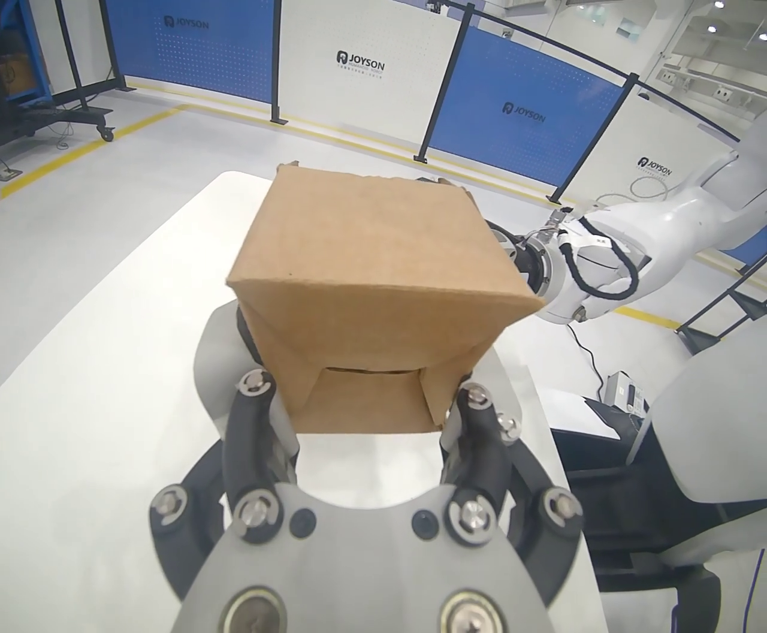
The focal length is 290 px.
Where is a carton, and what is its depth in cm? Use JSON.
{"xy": [371, 270], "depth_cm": 7.0}
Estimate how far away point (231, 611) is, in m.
0.04
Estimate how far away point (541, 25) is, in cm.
225.7
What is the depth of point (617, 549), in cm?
53.4
